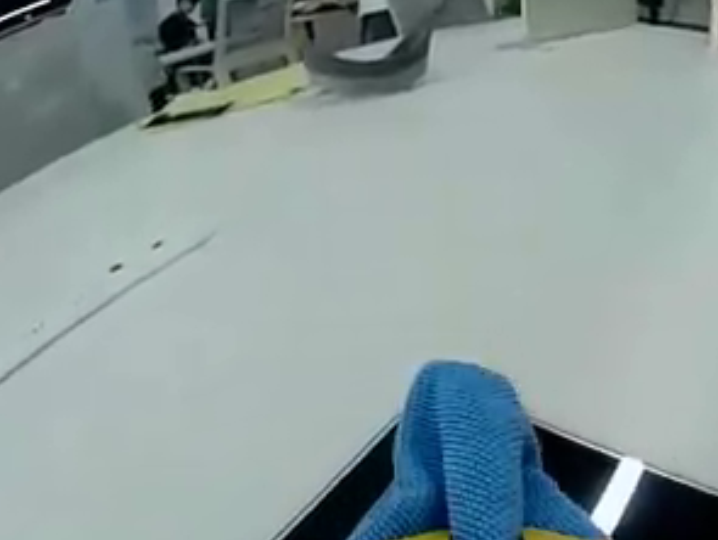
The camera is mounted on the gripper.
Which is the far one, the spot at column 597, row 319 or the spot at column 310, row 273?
The spot at column 310, row 273.

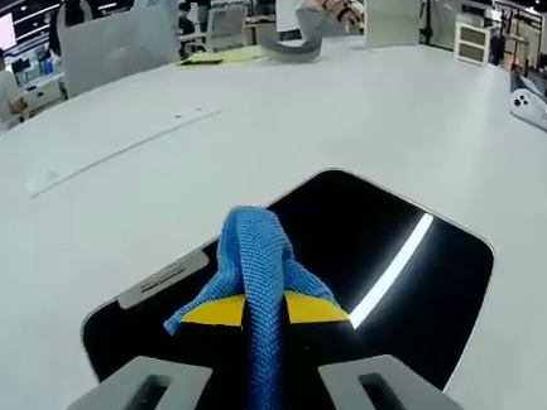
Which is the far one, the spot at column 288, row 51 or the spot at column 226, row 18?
The spot at column 226, row 18.

